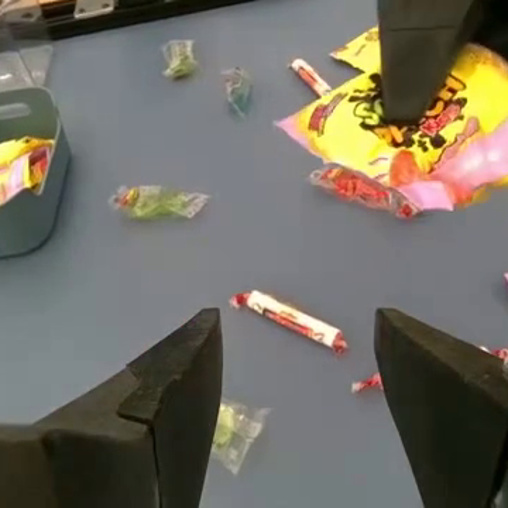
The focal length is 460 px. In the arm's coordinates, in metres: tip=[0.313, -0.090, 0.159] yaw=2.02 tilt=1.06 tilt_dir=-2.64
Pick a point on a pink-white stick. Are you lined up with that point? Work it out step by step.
Pink-white stick: at (288, 321)
Going straight down, the gripper lands at: (308, 503)
Offset right in the picture ≈ -0.005 m
Offset up in the picture ≈ 0.102 m
Picture right, in the arm's axes = (cos(yaw), sin(yaw)) = (cos(2.02), sin(2.02)) = (-0.434, 0.901)
Picture up, in the arm's axes = (-sin(yaw), cos(yaw)) = (-0.901, -0.434)
Move = offset right × picture right + offset up × picture up = -0.005 × (-0.434, 0.901) + 0.102 × (-0.901, -0.434) = (-0.090, -0.049) m
New position = tip + move = (0.313, -0.090) + (-0.090, -0.049) = (0.223, -0.139) m
Length of the move = √((-0.090)² + (-0.049)²) = 0.102 m
Lined up (within 0.02 m)? 0.102 ≥ 0.02, so no
